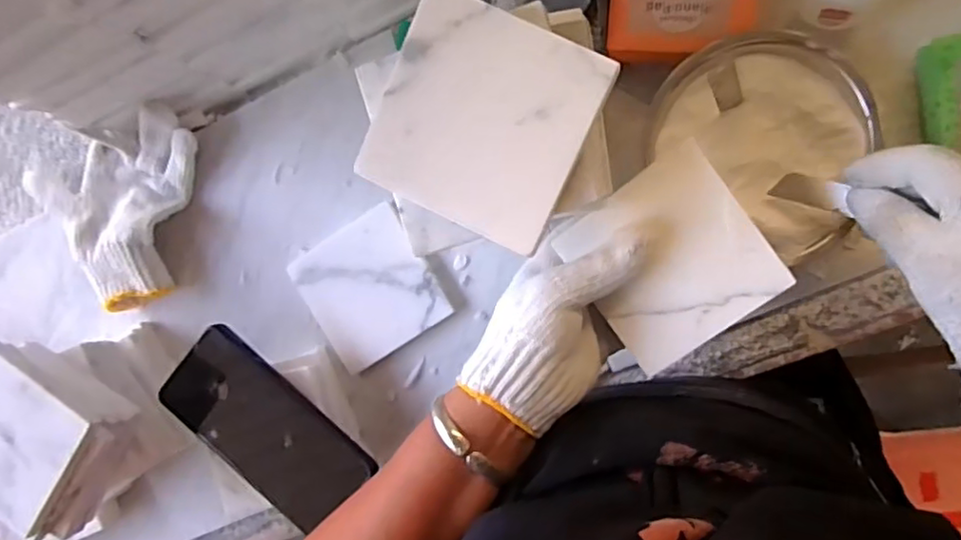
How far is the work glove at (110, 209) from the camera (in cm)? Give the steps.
Edge pixels: (88, 136), (171, 290)
Actual size ~ 14.0 cm
Apparent size = sqrt((171 - 88)**2 + (290 - 136)**2) = 175 px
Focal length ~ 630 px
Distance from the camera = focal length * actual size / apparent size = 630 * 14.0 / 175 = 50.4 cm
